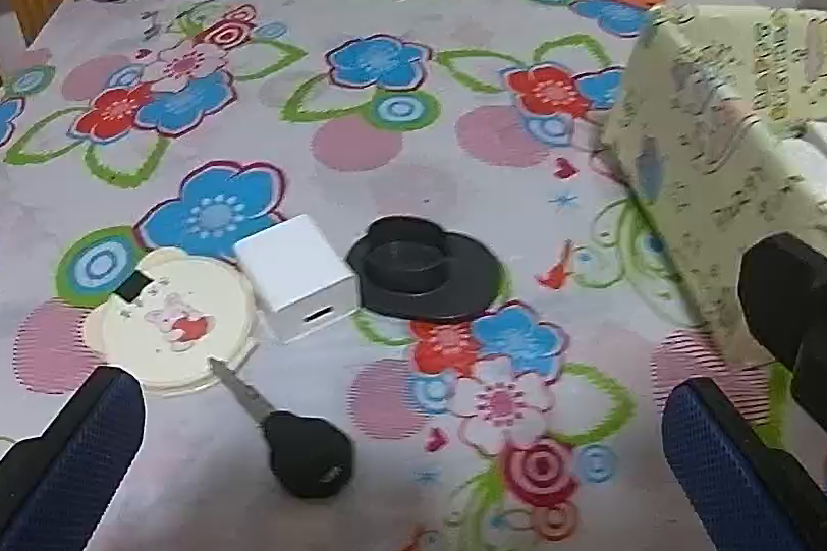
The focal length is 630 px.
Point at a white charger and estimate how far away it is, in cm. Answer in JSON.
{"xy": [304, 283], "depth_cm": 25.6}
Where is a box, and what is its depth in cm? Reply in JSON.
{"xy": [717, 81], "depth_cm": 22.9}
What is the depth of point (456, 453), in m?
0.220
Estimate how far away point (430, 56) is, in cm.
44.4
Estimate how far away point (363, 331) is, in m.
0.265
